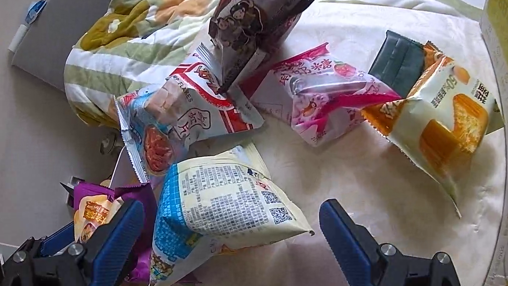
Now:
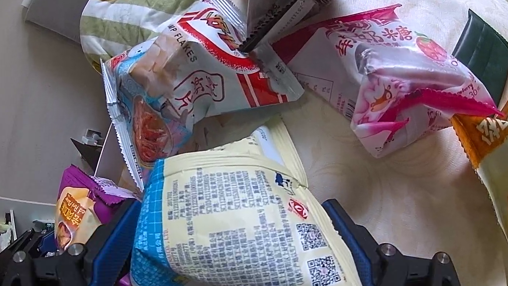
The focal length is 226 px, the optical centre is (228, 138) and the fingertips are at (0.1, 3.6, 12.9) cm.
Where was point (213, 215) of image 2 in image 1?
[211, 189]
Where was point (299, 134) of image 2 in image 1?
[263, 147]
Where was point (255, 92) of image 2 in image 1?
[231, 122]
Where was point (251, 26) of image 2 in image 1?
[225, 75]
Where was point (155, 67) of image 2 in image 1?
[165, 105]
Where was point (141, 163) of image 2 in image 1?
[151, 172]
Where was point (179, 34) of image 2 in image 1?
[181, 83]
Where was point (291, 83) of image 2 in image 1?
[255, 115]
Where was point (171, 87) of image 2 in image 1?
[176, 118]
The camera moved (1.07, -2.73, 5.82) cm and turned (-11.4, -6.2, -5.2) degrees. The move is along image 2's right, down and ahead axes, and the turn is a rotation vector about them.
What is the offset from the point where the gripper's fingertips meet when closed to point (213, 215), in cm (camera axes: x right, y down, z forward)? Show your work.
Match in image 1: (211, 189)
Lens distortion: small
Without the rotation = (211, 189) rotated by (11.4, 6.2, 5.2) degrees = (233, 143)
Shift in y = 143 - 215 = -72 px
Pixels from centre = 143 - 138 = 5 px
Depth = (focal length * move down - pixels from centre * move ahead) / shift = (226 * (-2.73) - 5 * 5.82) / (-72) = (-616.98 - 29.1) / (-72) = -646.08 / (-72) = 9.0 cm
Right of the camera = (x - centre x) * depth / focal length = (213 - 228) * 9.0 / 226 = -0.6 cm
Down from the camera = (y - centre y) * depth / focal length = (215 - 138) * 9.0 / 226 = 3.1 cm
From the fingertips = (right, down, depth) - fingertips = (-0.6, 3.1, 9.0) - (0.1, 3.6, 12.9) = (-0.7, -0.5, -3.9) cm
Between the fingers? maybe
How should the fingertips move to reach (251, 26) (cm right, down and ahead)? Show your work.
Match in image 1: (225, 75)
Lens distortion: too large to triangulate
Depth by eye: about 12.6 cm
Right of the camera: about 1.4 cm
Down from the camera: about -6.9 cm
From the fingertips = (right, down, depth) - fingertips = (1.4, -6.9, 12.6) - (0.1, 3.6, 12.9) = (1.3, -10.5, -0.3) cm
Between the fingers? no
